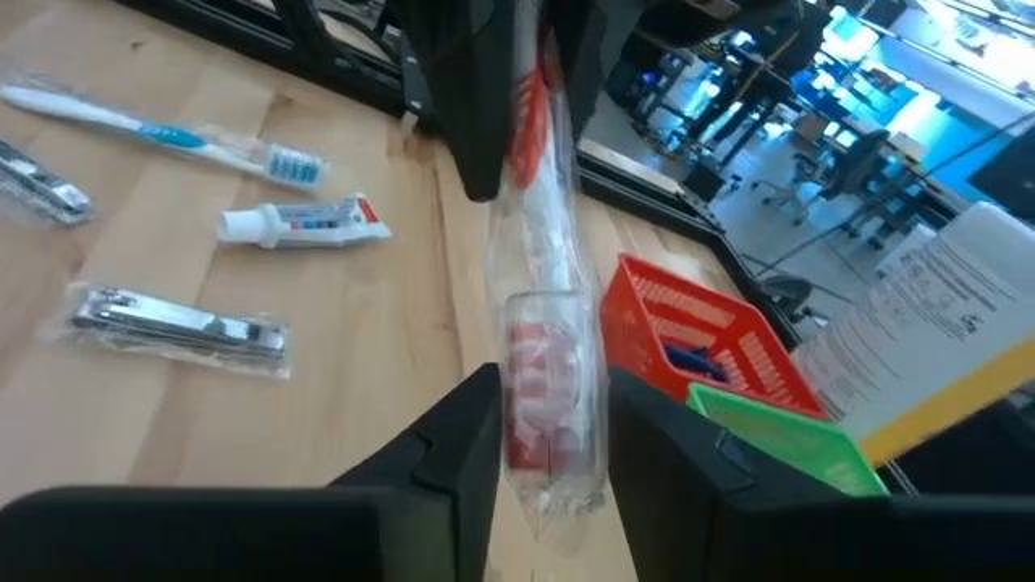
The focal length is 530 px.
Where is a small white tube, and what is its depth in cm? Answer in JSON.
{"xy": [270, 225], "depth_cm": 27.7}
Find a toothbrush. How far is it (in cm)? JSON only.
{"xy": [293, 168], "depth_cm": 32.7}
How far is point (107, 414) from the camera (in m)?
0.19
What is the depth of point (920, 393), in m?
0.36
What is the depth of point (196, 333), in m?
0.22
